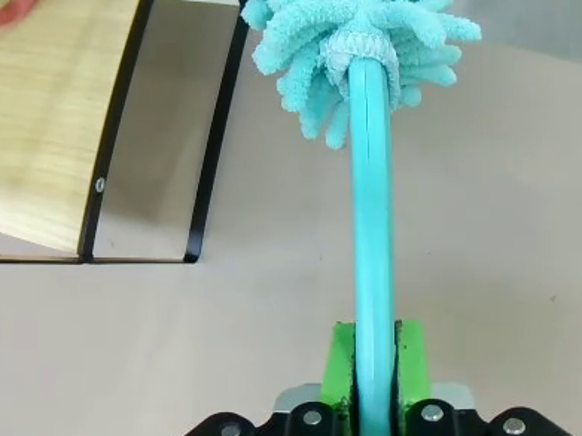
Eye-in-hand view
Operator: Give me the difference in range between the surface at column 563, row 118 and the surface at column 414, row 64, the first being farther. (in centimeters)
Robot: 20.5 centimetres
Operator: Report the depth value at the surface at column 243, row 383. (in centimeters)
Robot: 39.6 centimetres
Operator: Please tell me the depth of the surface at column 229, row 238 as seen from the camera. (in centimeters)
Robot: 40.6 centimetres
